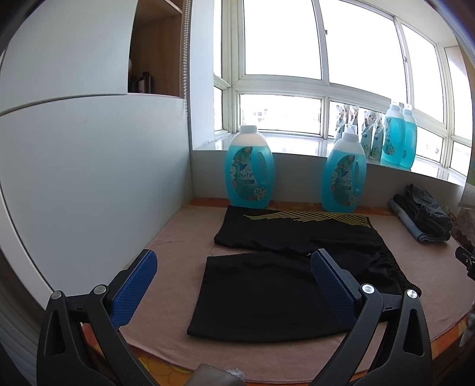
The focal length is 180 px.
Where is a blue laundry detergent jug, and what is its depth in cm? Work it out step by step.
Pixel: (249, 161)
Opposite edges: (225, 165), (273, 168)
Apparent span = √((273 - 225)² + (168 - 165)²) = 48 px
Physical span ≈ 16.3 cm
Depth = focal length × physical span / apparent span = 180 × 16.3 / 48 = 61.1 cm
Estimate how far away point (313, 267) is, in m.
0.099
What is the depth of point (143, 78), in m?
0.505
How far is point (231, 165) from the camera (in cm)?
59.1
